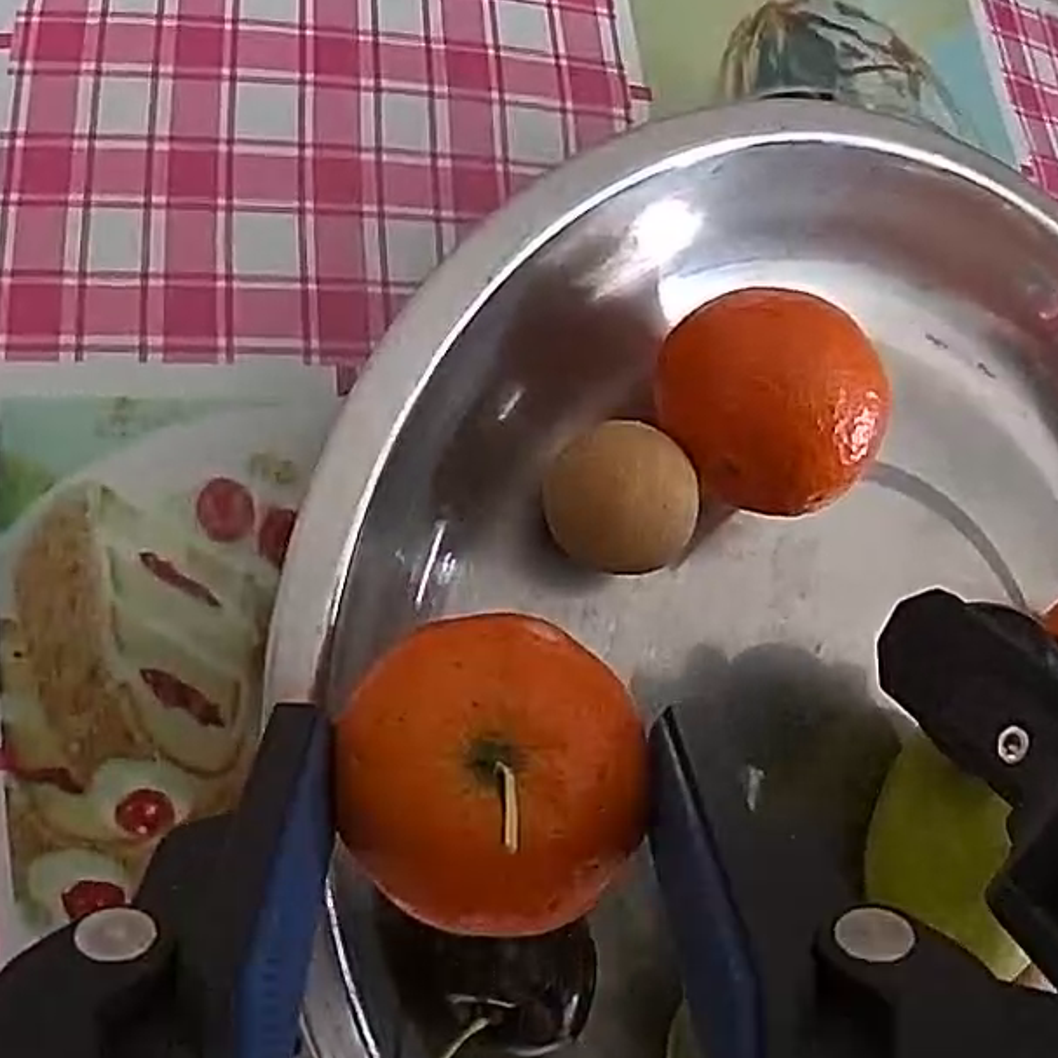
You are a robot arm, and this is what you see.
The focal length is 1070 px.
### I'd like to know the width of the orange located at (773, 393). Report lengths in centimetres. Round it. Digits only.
4

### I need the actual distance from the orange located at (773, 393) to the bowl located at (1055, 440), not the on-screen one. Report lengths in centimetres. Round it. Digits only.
10

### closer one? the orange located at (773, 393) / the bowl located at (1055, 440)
orange

